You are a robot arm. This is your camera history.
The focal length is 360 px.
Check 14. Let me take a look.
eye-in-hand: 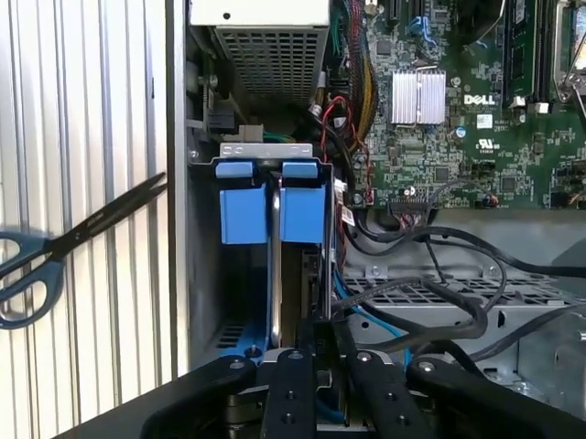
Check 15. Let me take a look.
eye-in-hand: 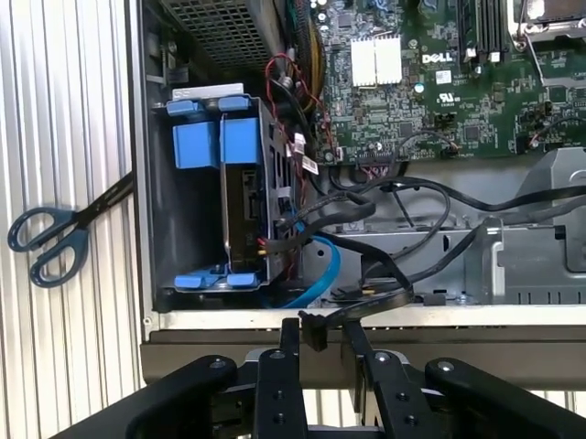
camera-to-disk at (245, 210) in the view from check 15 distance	22.0 cm
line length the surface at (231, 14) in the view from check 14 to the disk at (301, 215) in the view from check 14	9.5 cm
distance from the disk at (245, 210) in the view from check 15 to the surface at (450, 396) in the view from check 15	15.6 cm
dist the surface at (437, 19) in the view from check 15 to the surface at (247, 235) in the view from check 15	27.7 cm
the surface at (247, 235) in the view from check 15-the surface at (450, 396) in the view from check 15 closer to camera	The surface at (450, 396) in the view from check 15
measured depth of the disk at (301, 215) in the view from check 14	17.3 cm
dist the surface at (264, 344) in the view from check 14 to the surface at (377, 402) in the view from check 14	13.6 cm
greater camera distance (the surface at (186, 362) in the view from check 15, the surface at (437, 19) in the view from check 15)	The surface at (437, 19) in the view from check 15
